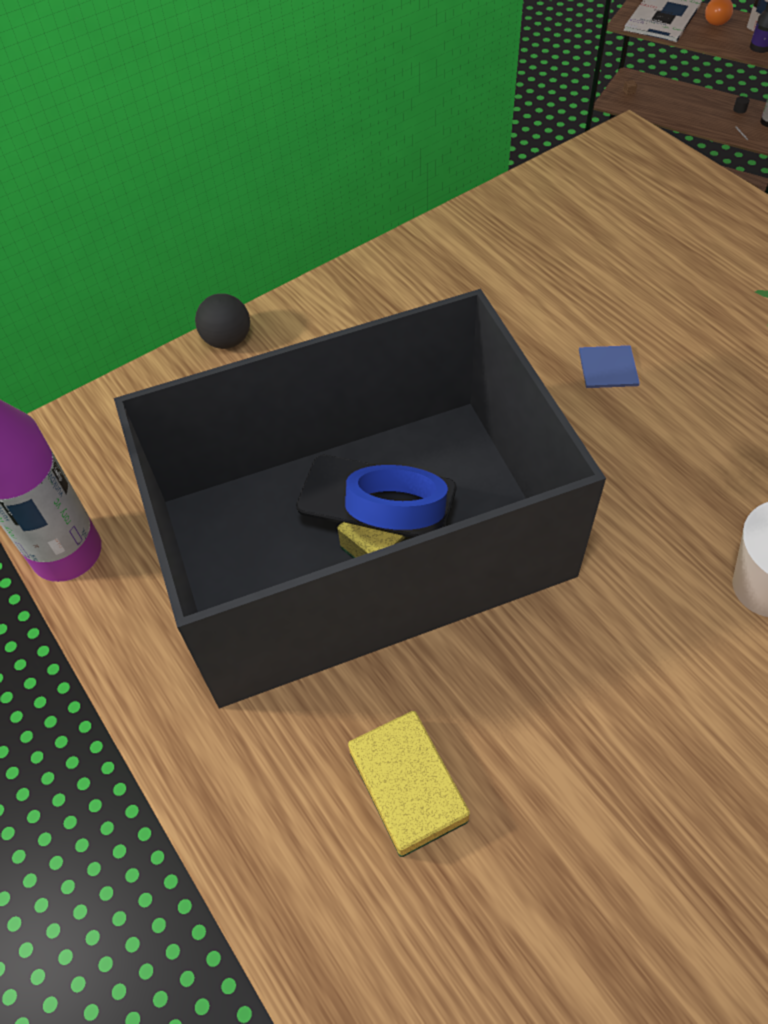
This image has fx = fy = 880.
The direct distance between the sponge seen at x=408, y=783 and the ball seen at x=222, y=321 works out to 58 cm.
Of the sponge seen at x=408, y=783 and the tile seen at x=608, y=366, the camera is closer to the sponge.
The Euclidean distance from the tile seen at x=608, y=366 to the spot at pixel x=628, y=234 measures 25 cm.
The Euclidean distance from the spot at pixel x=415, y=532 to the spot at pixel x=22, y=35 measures 75 cm.
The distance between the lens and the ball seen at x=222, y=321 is 105 cm.
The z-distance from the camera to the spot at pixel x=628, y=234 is 120 cm.
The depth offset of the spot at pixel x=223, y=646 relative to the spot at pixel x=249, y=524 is -20 cm.
